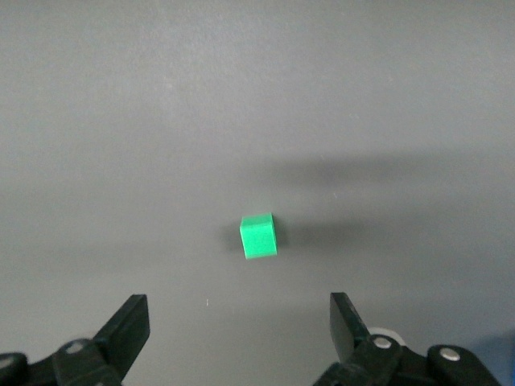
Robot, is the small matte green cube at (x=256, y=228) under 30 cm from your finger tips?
yes
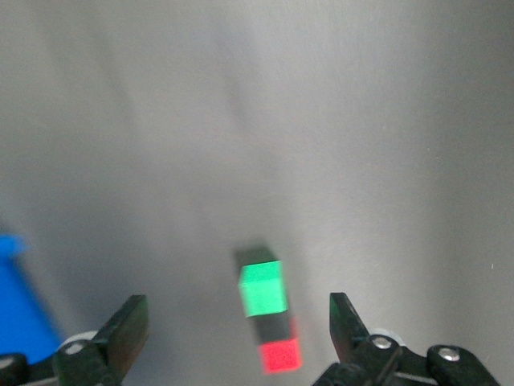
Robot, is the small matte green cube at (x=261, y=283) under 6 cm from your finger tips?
no
